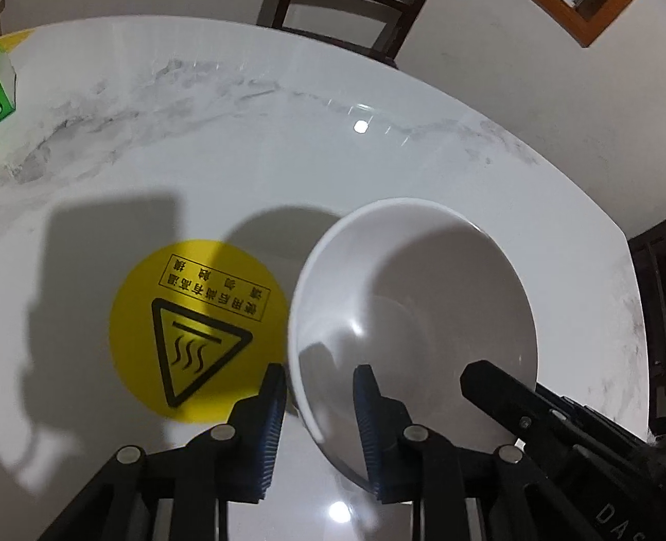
A string stretched from point column 424, row 401 to point column 442, row 323 would measure 4.3 centimeters.
Looking at point column 535, row 413 and point column 91, row 80, what sits nearer the lens is point column 535, row 413.
The camera depth at point column 442, row 323 is 15.8 centimeters.
Point column 424, row 401 sits 15.1 centimeters from the camera.
